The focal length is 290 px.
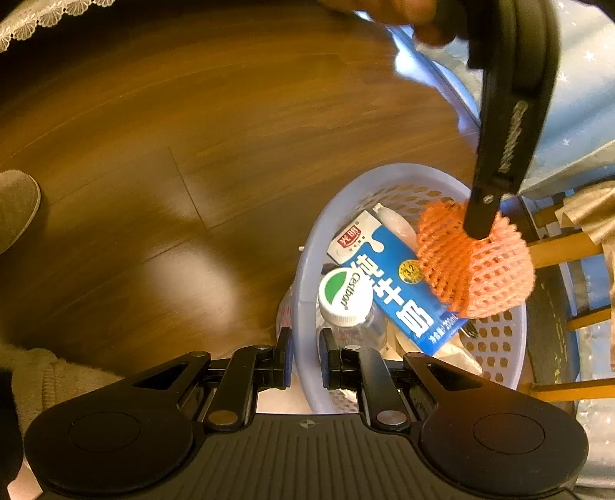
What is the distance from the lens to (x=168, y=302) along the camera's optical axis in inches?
12.00

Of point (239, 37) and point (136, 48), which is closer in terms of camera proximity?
point (136, 48)

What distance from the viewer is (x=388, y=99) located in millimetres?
522

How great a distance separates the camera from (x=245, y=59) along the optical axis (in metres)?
0.421

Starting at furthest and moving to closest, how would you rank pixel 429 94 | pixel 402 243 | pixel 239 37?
pixel 429 94
pixel 239 37
pixel 402 243

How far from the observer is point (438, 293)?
0.170 metres

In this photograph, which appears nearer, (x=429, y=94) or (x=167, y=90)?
(x=167, y=90)

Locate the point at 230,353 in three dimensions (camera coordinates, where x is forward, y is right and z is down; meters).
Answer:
(0.316, -0.092, 0.099)

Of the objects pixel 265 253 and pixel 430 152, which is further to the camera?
pixel 430 152

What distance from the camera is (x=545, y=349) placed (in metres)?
0.567

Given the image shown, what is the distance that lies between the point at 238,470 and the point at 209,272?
0.309 metres

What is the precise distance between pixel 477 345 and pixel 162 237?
14.63 inches

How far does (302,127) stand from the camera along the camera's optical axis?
42.3 centimetres

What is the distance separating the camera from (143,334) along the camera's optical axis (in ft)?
0.939

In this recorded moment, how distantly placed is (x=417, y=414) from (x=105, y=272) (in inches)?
13.77

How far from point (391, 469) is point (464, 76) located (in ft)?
2.986

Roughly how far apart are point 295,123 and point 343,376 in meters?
0.423

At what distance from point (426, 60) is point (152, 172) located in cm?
81.3

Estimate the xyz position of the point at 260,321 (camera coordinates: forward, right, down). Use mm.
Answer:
(336, -59, 64)

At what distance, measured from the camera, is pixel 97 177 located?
0.299 meters

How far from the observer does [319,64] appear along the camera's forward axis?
1.573 feet

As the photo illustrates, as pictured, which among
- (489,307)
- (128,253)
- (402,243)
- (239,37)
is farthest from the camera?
(239,37)

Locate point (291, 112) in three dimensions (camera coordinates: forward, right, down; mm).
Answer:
(424, -30, -253)
